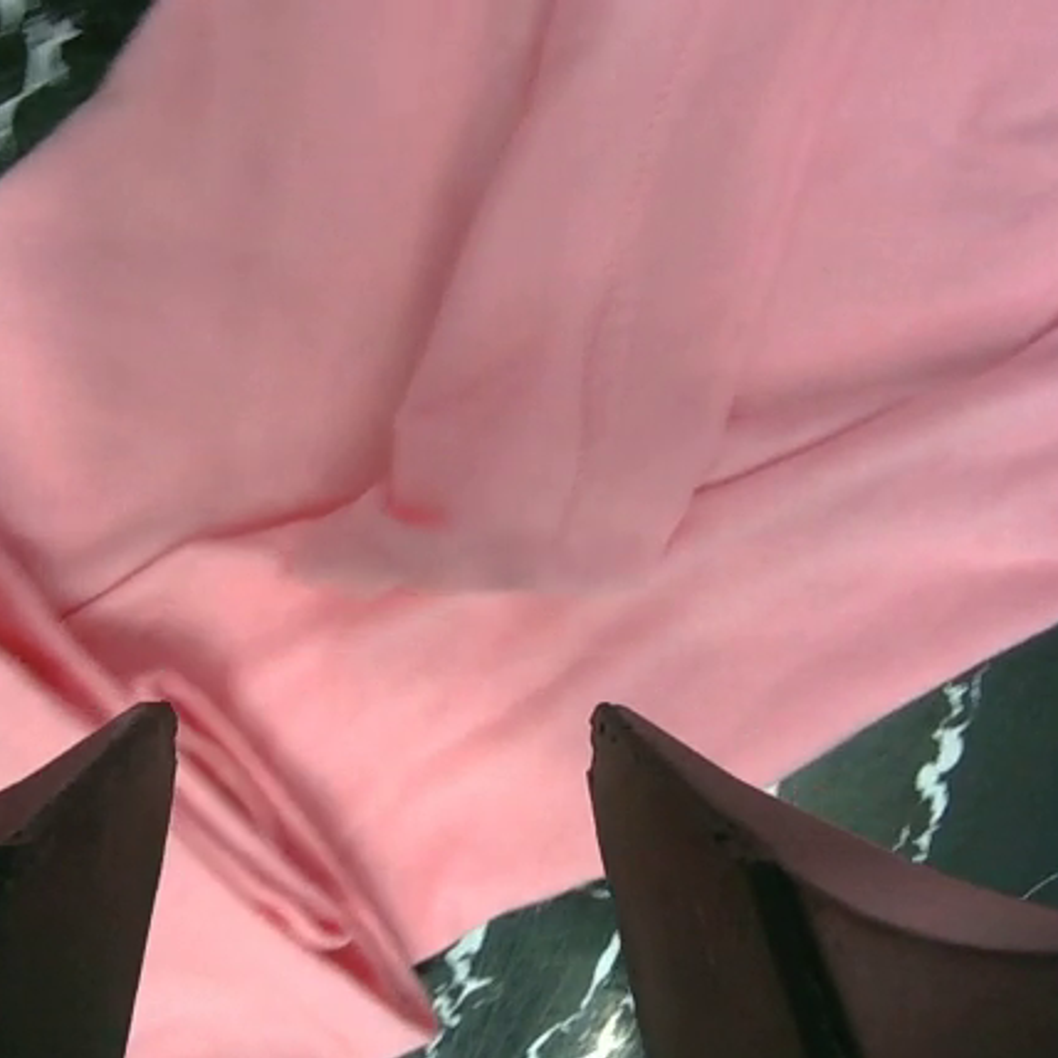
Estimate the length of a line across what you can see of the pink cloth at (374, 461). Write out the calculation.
Physical size ≈ 16.7 cm
Endpoints: (122, 64), (584, 792)
Size in the image = √((584 - 122)² + (792 - 64)²) = 862 px
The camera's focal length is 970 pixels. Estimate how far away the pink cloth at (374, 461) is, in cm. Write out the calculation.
Distance from the camera = focal length × physical size / size in the image = 970 × 16.7 / 862 = 18.8 cm
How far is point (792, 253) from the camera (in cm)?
16.8
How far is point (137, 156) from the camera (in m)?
0.166
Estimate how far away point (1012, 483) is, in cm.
18.3
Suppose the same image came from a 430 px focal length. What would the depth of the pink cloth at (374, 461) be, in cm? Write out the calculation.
Distance from the camera = focal length × physical size / size in the image = 430 × 16.7 / 862 = 8.3 cm
